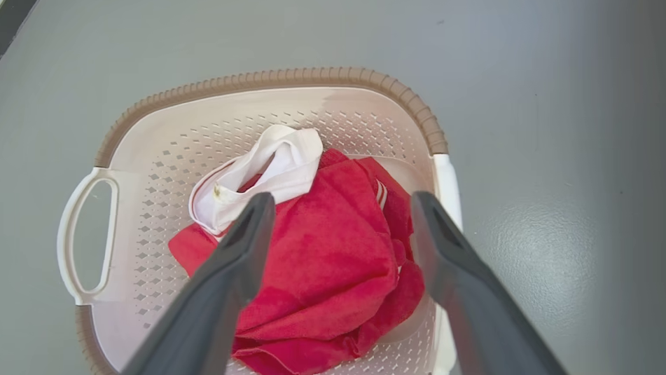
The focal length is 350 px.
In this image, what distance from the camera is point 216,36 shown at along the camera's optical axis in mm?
435

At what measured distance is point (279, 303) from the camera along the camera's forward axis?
0.249 m

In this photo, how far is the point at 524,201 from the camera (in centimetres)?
28.1

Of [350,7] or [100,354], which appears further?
[350,7]

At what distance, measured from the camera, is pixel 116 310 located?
26.5cm

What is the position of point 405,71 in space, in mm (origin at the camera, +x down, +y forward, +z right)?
(-114, 333, 71)

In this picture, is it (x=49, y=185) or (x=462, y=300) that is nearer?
(x=462, y=300)

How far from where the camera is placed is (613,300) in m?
0.252

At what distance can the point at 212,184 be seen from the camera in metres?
0.272

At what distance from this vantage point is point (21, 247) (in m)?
0.543

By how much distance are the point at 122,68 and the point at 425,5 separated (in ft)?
1.458

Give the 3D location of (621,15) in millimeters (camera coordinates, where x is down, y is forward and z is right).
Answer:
(-140, 267, 236)

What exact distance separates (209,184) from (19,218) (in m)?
0.511

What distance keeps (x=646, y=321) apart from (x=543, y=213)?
100mm

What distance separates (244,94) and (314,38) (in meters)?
0.177

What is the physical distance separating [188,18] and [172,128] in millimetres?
274

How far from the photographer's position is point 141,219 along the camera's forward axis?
0.933 ft

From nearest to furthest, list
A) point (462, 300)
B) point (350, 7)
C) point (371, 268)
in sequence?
point (462, 300) → point (371, 268) → point (350, 7)

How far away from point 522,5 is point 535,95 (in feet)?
0.283

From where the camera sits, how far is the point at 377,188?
0.262 meters

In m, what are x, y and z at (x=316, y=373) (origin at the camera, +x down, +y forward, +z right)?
(0.137, 0.254, -0.012)

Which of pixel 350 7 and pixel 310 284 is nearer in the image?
pixel 310 284

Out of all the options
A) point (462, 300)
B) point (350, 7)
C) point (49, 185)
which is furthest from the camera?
point (49, 185)
